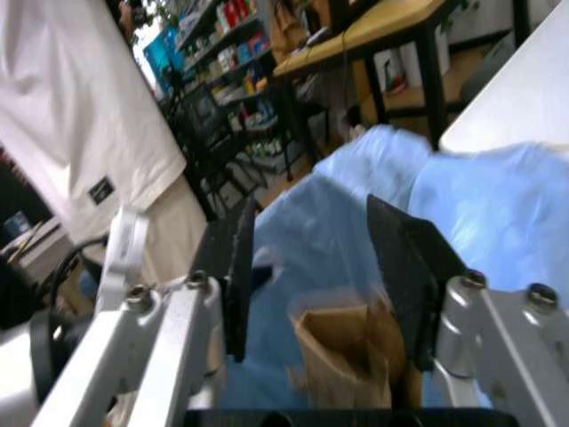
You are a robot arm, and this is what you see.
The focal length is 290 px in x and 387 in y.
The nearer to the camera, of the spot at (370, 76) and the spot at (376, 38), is the spot at (376, 38).
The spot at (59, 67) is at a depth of 0.53m.
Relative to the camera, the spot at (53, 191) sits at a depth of 0.59m.
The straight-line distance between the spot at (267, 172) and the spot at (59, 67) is 2.36m.
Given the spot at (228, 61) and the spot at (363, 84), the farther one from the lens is the spot at (228, 61).
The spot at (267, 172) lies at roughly 2.88m from the camera.
